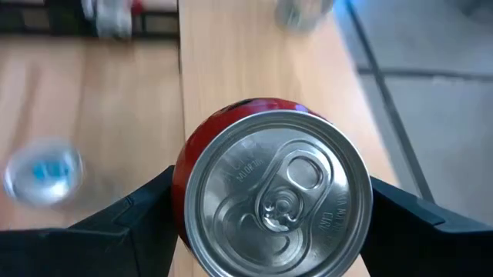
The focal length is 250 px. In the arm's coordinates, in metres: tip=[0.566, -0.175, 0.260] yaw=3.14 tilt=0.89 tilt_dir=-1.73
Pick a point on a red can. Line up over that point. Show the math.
Red can: pixel (273, 193)
Going straight down, the gripper lands at: (269, 178)
Error right in the picture ≈ -0.008 m
Error up in the picture ≈ -0.016 m
Picture right, in the arm's axes = (cos(yaw), sin(yaw)) = (cos(3.14), sin(3.14)) = (-1.000, 0.002)
Picture up, in the arm's axes = (-sin(yaw), cos(yaw)) = (-0.002, -1.000)
Move = error right · picture right + error up · picture up = -0.008 · (-1.000, 0.002) + (-0.016) · (-0.002, -1.000) = (0.008, 0.016) m
New position = tip + move = (0.566, -0.175) + (0.008, 0.016) = (0.574, -0.159) m
Length of the move = √(0.008² + 0.016²) = 0.018 m
Lined up already (within 0.02 m)? 0.018 < 0.02, so yes
